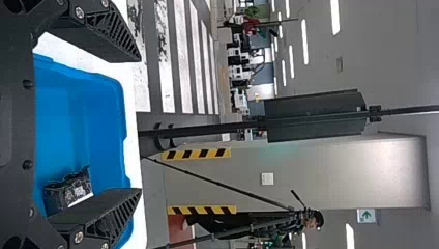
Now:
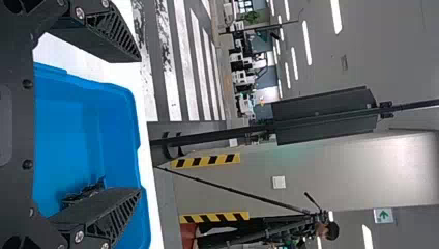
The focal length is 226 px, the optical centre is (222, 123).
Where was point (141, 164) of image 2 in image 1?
[127, 156]
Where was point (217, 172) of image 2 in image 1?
[208, 166]
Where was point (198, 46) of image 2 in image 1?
[195, 38]
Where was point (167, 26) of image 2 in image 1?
[164, 16]
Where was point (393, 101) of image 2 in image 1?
[382, 105]
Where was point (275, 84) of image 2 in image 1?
[271, 81]
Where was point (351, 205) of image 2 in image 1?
[336, 205]
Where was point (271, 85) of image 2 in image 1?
[267, 82]
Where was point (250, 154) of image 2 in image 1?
[241, 149]
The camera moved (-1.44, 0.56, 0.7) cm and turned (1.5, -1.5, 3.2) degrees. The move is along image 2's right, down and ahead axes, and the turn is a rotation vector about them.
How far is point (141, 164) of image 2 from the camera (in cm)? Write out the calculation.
Same point in image 1: (127, 156)
Lens distortion: small
With the camera's turn undone = (127, 156) rotated by (-1.5, 1.5, -3.2) degrees = (136, 167)
Parallax in x = 136 - 141 = -5 px, too small to triangulate
Depth ≈ 59.4 cm
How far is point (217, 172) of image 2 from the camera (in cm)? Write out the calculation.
Same point in image 1: (208, 166)
Lens distortion: small
With the camera's turn undone = (208, 166) rotated by (-1.5, 1.5, -3.2) degrees = (216, 173)
Parallax in x = 216 - 217 = -1 px, too small to triangulate
Depth ≈ 248.6 cm
